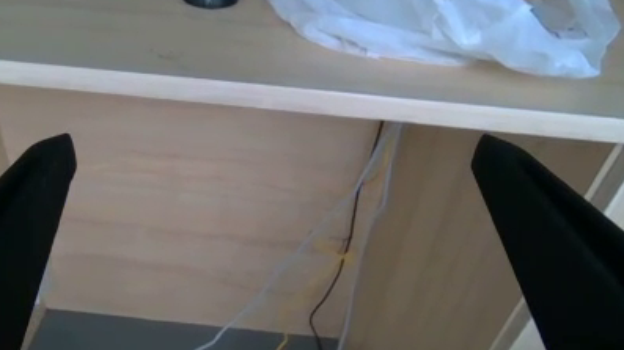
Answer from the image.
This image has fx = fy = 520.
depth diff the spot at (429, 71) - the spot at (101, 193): -59 centimeters
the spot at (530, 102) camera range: 38 centimeters
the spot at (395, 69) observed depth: 39 centimeters
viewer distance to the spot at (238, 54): 38 centimeters
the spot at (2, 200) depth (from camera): 9 centimeters
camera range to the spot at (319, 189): 100 centimeters
